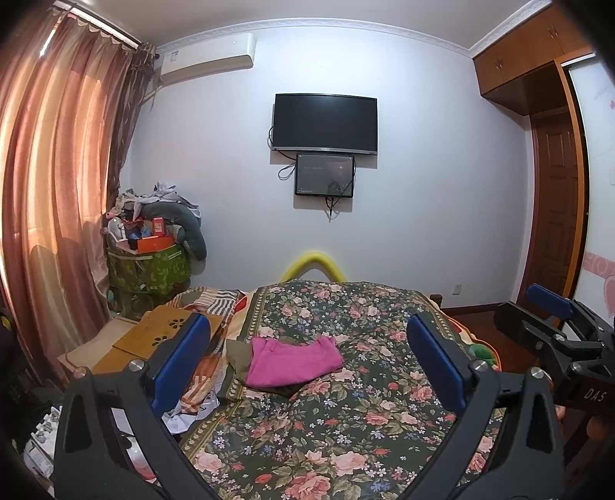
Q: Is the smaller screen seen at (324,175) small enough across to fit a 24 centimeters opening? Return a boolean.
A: false
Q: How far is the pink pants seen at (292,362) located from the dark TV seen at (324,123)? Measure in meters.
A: 1.468
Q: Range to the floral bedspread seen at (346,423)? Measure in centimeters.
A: 35.2
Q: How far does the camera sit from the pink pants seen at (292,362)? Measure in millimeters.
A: 577
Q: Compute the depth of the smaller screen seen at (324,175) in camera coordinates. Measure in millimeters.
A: 1540
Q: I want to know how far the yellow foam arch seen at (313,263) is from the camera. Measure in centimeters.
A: 173.7
